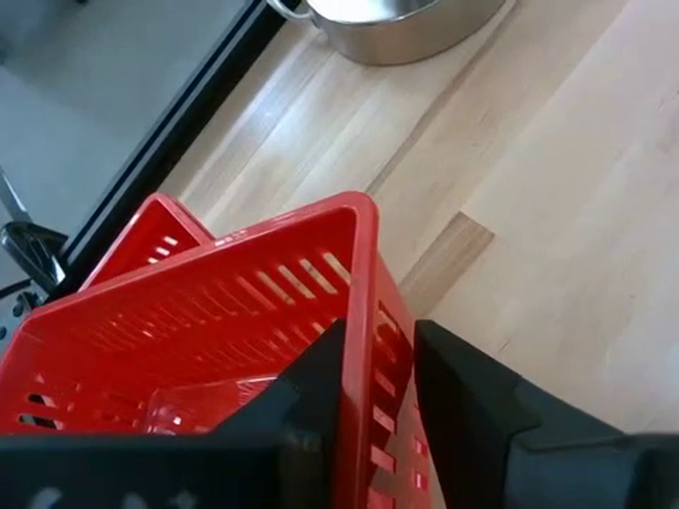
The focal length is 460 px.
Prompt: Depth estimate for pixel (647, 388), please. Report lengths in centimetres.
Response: Looks like 18.2 centimetres.

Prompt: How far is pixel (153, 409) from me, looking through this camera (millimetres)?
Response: Close to 215 millimetres.

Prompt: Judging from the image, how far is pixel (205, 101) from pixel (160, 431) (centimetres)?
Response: Straight line: 22.0 centimetres.

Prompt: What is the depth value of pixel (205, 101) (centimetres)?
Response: I'd say 32.2 centimetres.

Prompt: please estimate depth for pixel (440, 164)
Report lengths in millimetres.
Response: Looks like 246 millimetres.

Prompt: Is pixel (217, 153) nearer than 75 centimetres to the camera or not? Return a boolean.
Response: true

